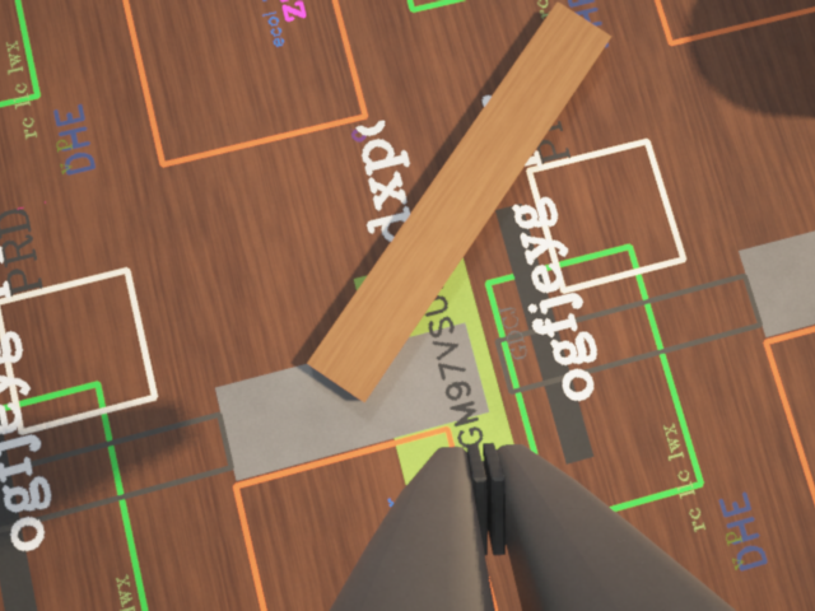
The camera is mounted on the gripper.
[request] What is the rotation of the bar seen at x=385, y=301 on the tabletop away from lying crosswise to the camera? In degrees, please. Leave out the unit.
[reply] 56
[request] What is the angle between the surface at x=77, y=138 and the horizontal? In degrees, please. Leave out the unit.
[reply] 0
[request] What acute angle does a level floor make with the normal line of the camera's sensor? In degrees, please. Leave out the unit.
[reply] 85
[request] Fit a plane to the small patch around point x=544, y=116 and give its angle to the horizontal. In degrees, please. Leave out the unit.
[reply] 0
